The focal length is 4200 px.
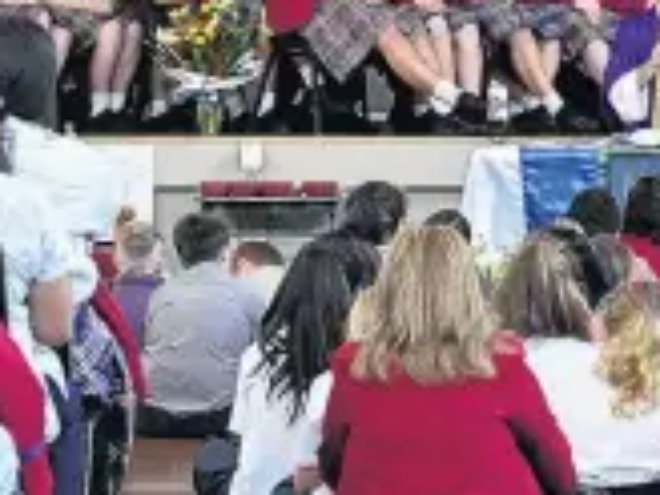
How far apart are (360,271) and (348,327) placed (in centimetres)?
94

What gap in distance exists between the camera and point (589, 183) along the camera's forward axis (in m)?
15.8

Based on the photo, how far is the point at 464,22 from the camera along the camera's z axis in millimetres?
17224

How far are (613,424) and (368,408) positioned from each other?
0.92 metres

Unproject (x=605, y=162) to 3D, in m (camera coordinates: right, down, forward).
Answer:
(1.04, -0.32, 15.85)

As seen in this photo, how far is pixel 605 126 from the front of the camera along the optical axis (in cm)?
1734

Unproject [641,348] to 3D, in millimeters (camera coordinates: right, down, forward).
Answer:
(667, 215, 8957)

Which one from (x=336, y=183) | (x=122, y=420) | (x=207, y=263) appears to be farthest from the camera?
(x=336, y=183)

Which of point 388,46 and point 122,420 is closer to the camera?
point 122,420

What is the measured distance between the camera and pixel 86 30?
16975 millimetres

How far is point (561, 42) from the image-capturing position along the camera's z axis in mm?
17473

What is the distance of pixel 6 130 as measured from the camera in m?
7.37

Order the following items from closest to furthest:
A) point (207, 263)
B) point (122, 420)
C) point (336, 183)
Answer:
point (122, 420), point (207, 263), point (336, 183)

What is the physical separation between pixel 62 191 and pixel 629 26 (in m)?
9.29

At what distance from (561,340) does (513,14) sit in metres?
8.31

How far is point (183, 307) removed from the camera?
13.2m

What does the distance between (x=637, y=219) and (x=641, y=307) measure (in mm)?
4366

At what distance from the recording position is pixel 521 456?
27.8ft

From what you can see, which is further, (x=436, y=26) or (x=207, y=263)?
(x=436, y=26)

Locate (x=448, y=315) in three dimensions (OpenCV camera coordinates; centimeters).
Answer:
(23, 13, 821)

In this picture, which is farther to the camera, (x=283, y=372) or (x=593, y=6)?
(x=593, y=6)

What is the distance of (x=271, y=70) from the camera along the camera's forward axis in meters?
17.1

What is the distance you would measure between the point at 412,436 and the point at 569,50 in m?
9.19
